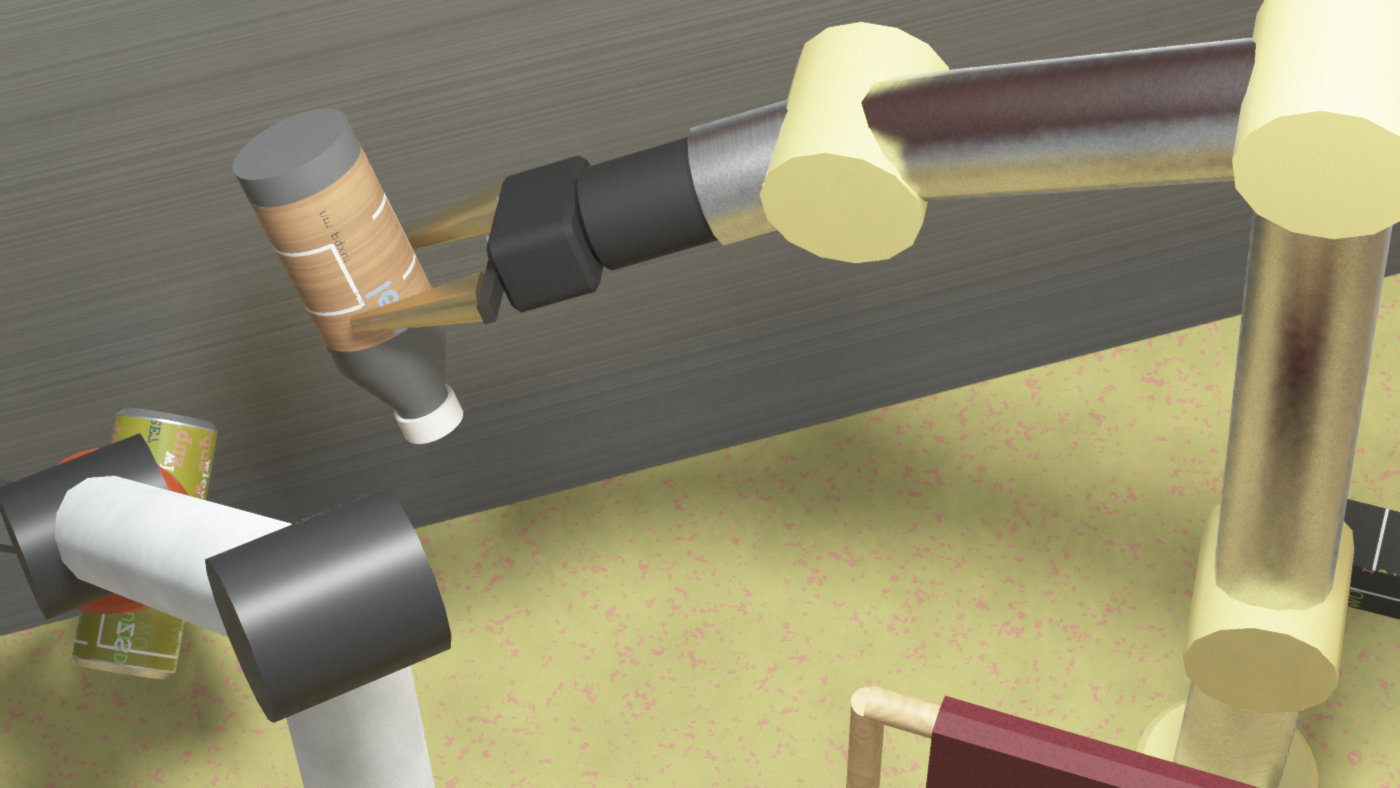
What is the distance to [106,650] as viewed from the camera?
1.57 m

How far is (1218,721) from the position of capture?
1.51 metres

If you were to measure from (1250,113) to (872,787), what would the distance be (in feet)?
1.22

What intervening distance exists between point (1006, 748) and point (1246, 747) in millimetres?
257

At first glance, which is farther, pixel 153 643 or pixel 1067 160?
pixel 153 643

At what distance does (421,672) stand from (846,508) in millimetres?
255

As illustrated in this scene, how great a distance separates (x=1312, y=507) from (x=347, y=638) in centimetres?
52.3

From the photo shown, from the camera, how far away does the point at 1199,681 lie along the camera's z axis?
1462 millimetres

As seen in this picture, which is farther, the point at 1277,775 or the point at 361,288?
the point at 1277,775

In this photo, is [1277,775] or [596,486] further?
[596,486]

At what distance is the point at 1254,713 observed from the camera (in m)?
1.50

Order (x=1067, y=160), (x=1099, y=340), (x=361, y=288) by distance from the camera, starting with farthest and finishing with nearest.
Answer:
(x=1099, y=340) → (x=361, y=288) → (x=1067, y=160)

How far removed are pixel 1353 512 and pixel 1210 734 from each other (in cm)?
21.1

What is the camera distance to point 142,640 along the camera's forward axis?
61.78 inches

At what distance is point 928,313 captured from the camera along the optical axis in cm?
180.5

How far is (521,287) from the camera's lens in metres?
1.38

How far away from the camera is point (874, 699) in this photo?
1.32m

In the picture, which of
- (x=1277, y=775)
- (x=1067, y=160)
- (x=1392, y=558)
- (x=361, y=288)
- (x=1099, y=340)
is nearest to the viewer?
(x=1067, y=160)

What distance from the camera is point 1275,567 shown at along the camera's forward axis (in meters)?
1.40

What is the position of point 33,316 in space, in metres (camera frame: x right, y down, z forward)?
(-0.337, -0.039, 1.571)

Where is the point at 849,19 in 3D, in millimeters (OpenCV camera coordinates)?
(76, -191, 1583)

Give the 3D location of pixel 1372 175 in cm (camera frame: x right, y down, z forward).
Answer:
(25.2, -8.2, 116.3)

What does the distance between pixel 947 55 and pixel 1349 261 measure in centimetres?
44.0
